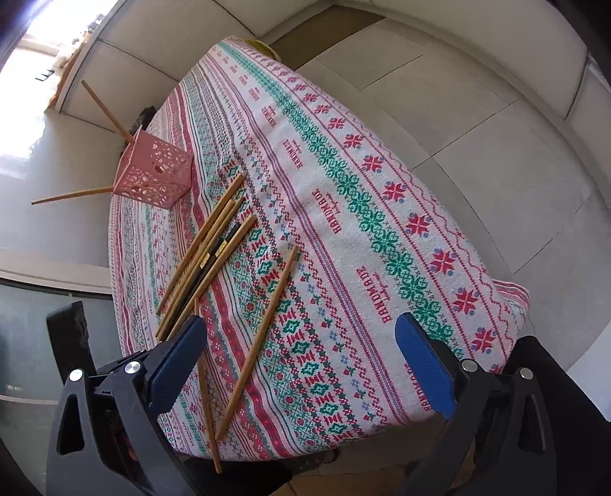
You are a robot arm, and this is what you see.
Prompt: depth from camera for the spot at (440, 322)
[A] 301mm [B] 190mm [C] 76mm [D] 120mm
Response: [D]

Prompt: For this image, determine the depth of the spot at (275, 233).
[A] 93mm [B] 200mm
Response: [B]

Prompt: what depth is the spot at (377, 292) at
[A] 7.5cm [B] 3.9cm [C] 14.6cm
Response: [C]

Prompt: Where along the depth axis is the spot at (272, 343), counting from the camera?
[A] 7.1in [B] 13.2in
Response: [A]

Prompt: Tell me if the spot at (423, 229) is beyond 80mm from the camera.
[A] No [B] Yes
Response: [B]

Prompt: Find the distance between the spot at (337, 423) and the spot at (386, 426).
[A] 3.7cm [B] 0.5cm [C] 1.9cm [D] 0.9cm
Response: [A]

